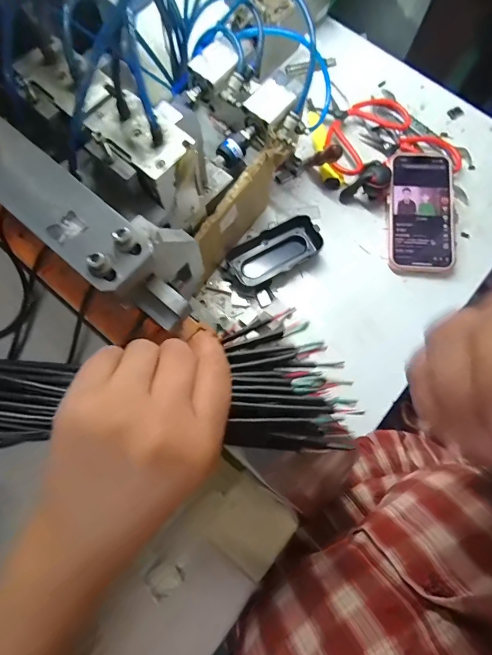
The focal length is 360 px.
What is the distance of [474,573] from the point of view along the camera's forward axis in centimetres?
19.7

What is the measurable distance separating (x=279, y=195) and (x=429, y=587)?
1.344 ft

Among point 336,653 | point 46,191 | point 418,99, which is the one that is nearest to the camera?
point 336,653

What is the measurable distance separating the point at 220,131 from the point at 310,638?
520 millimetres

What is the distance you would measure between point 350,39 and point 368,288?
37.4 cm

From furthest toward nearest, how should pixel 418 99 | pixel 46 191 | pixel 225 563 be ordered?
1. pixel 418 99
2. pixel 225 563
3. pixel 46 191

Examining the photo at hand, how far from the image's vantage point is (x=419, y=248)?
0.423 m

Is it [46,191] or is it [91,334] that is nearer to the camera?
[46,191]

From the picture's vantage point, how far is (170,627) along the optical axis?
22.6 centimetres

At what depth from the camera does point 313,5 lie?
0.483 metres

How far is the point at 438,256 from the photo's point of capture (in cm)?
42.2

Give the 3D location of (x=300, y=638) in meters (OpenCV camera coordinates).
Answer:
(0.030, 0.175, 0.204)

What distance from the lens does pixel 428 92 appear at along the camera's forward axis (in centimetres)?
49.8

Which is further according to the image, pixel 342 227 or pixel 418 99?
pixel 418 99

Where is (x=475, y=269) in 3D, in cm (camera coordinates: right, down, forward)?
(27.2, -6.9, 42.7)

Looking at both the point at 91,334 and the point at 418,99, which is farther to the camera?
the point at 418,99

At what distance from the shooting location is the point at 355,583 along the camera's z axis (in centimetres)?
21.1

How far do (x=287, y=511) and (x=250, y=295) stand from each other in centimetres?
23.6

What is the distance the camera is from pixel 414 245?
42.4 cm

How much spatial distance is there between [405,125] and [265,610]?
1.794 ft

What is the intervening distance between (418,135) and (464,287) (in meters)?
0.211

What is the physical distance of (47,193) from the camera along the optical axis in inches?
8.35

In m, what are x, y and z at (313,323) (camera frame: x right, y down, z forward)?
(0.078, -0.005, 0.414)
